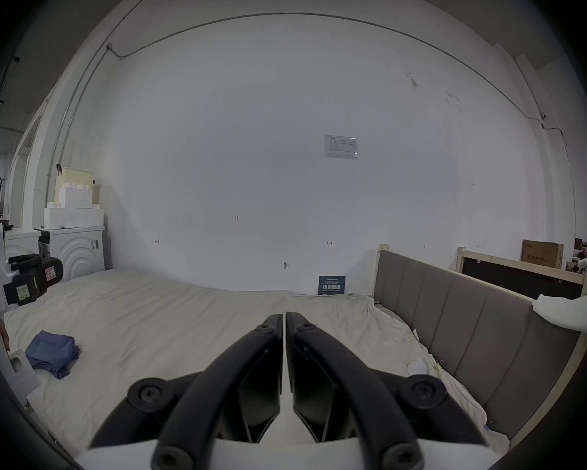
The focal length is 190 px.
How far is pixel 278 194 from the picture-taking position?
3.808 ft

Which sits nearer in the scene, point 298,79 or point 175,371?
point 175,371

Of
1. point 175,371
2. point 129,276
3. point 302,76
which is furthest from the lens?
point 302,76

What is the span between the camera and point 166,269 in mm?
1186

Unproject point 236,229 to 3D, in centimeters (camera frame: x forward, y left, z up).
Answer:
(117.3, 36.0, 3.4)

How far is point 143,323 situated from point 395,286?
1.149 m

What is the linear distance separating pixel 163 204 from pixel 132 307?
0.786 metres

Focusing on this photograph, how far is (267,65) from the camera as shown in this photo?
1.088 m

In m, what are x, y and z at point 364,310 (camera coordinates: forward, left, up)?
(0.868, -0.357, -0.381)

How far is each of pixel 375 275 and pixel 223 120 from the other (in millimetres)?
1481

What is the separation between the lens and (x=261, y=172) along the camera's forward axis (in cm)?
115.0

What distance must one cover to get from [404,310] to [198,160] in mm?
1488

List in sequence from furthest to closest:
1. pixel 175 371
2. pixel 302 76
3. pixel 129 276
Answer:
pixel 302 76 → pixel 129 276 → pixel 175 371

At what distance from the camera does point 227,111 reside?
1.115m

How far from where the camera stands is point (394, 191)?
115.7cm

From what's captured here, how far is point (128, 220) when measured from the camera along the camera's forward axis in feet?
3.821

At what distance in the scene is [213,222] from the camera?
3.836 feet

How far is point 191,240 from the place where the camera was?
3.856 feet

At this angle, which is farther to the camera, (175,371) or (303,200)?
(303,200)

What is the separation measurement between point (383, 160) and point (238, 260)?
1.184 m

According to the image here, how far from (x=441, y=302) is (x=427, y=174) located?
1073mm

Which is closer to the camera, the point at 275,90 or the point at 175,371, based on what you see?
the point at 175,371

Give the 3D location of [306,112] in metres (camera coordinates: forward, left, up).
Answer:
(1.122, -0.092, 0.839)
